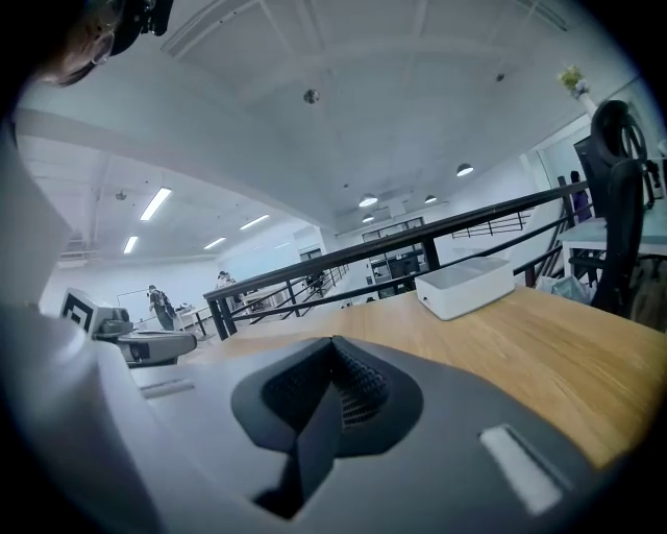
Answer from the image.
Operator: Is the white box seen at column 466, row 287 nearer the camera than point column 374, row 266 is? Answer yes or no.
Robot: yes
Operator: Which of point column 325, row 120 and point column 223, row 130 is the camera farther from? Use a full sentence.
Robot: As for point column 325, row 120 and point column 223, row 130, the farther away is point column 325, row 120.
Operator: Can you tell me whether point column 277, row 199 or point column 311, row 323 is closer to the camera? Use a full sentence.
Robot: From the camera's viewpoint, the closer of point column 277, row 199 and point column 311, row 323 is point column 311, row 323.
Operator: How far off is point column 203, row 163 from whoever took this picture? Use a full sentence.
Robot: Along the camera's viewing axis, point column 203, row 163 is 1.12 m out.
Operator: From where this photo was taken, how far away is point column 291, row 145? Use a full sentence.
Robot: Along the camera's viewing axis, point column 291, row 145 is 2.79 m out.
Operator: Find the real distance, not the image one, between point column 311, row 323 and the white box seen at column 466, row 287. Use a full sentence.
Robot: Between point column 311, row 323 and the white box seen at column 466, row 287, the distance is 0.57 m.
